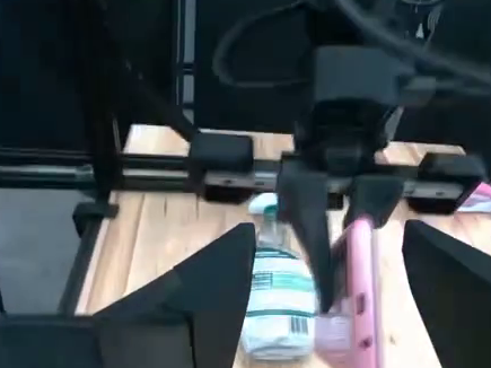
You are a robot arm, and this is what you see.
the phone near <357, 289> side-to-side offset from the jaws	0.015 meters to the right
the phone near <357, 289> forward distance from tips along the tool axis	0.024 meters
